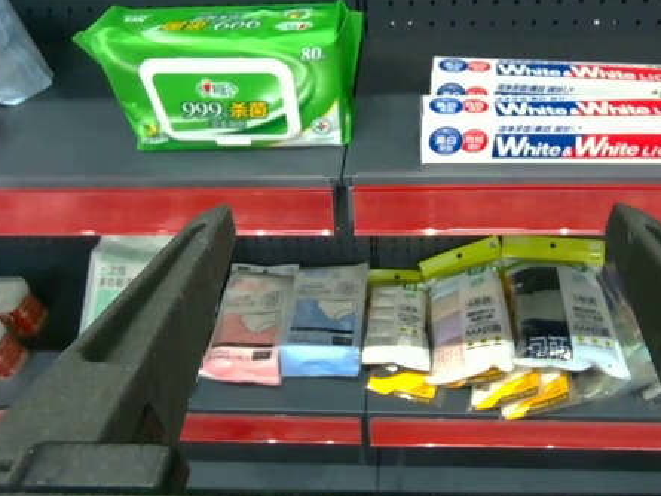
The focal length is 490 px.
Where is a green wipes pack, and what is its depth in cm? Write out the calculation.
Pixel: (226, 74)
Endpoints: (107, 79), (353, 72)
Apparent span = sqrt((353 - 107)^2 + (79 - 72)^2) = 246 px
True span: about 18.6 cm
Distance from the camera = focal length * true span / apparent span = 490 * 18.6 / 246 = 37.0 cm
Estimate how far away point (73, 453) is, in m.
0.063
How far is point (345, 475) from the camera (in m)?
0.753
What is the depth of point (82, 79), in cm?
53.7
